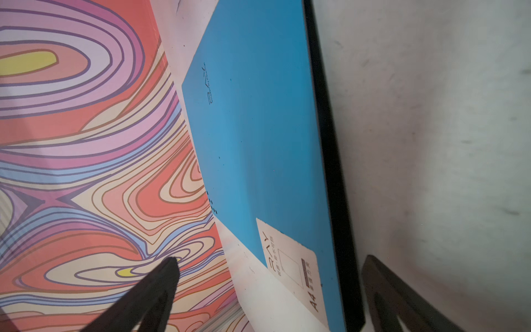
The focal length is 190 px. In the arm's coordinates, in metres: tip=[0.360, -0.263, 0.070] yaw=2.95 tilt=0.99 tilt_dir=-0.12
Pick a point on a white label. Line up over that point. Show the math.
White label: pixel (292, 261)
Spot straight below the gripper: (316, 235)
Error right in the image ≈ -0.017 m
Error up in the image ≈ -0.044 m
Image right, in the arm's axes = (cos(yaw), sin(yaw)) = (cos(2.95), sin(2.95)) = (-0.982, 0.190)
Image up, in the arm's axes = (-sin(yaw), cos(yaw)) = (-0.190, -0.982)
Move = error right × image right + error up × image up = -0.017 × (-0.982, 0.190) + (-0.044) × (-0.190, -0.982) = (0.025, 0.040) m
Goal = tip + move = (0.360, -0.263) + (0.025, 0.040) = (0.385, -0.223) m
Distance to move = √(0.025² + 0.040²) = 0.047 m
Already lined up (within 0.02 m)? 0.047 ≥ 0.02, so no
